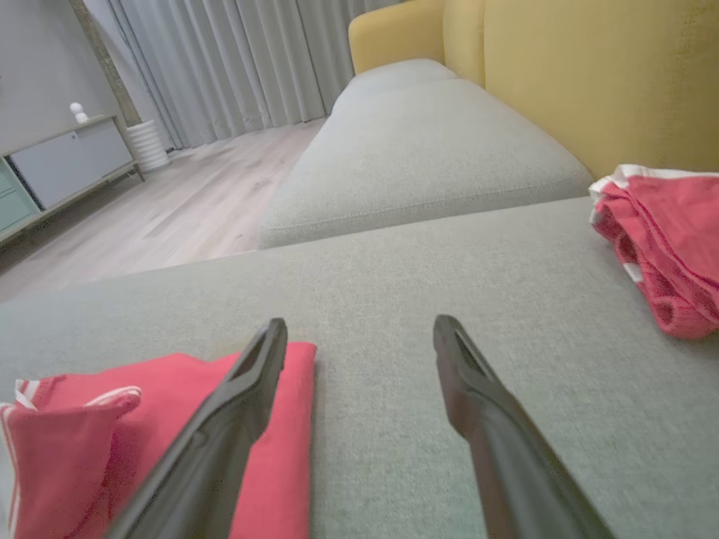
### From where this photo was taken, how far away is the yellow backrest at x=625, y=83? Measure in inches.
19.8 inches

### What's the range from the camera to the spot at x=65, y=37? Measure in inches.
104.7 inches

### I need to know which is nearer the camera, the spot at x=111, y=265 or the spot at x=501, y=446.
the spot at x=501, y=446

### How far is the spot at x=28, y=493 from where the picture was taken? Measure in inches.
5.5 inches

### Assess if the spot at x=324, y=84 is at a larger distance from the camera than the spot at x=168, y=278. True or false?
true

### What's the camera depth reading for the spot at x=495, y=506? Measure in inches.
2.4 inches

